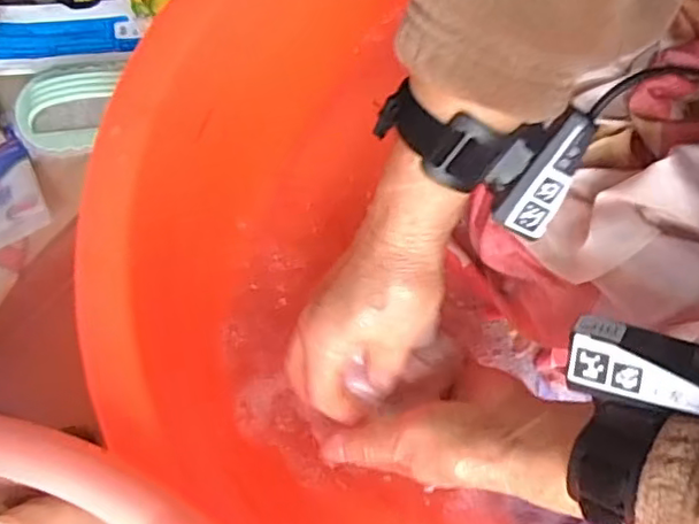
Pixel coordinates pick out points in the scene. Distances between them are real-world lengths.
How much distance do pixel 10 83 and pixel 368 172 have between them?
0.259m

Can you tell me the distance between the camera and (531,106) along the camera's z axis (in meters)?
0.303

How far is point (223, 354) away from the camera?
475mm

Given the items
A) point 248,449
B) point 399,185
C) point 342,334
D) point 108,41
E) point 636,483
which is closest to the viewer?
point 636,483

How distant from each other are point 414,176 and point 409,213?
0.019 meters

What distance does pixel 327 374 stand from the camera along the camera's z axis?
39.6 centimetres

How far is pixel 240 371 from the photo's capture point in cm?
47.5

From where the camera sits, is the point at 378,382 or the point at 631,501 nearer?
the point at 631,501

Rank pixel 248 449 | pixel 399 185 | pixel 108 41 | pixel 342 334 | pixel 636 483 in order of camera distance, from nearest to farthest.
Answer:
pixel 636 483 < pixel 399 185 < pixel 342 334 < pixel 248 449 < pixel 108 41

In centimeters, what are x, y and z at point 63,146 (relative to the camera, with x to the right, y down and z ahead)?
(-18.8, -7.7, 46.4)

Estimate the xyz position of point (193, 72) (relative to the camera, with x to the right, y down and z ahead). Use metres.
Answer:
(-0.094, -0.114, 0.419)

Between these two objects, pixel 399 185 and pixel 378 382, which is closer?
pixel 399 185

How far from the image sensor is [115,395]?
1.229 ft

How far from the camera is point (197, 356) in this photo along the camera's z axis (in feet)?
1.492

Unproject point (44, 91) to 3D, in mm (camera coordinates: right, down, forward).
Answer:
(-196, -110, 451)

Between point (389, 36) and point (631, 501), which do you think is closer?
point (631, 501)

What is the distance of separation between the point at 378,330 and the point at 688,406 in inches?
5.98

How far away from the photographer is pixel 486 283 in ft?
1.517

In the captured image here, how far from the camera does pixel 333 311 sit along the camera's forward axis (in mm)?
368

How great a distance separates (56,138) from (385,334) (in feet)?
0.866

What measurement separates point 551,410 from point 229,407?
0.689 ft

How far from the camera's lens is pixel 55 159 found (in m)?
0.474

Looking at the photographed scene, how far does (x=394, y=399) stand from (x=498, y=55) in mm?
223
